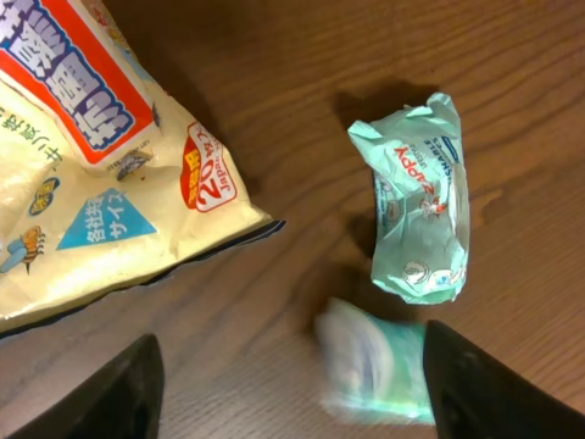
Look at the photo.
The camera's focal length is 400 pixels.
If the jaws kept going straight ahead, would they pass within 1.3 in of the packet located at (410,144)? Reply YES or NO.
NO
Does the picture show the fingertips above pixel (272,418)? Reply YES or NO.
YES
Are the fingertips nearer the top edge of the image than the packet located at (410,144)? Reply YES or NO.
NO
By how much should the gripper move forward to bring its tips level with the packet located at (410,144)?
about 0.135 m
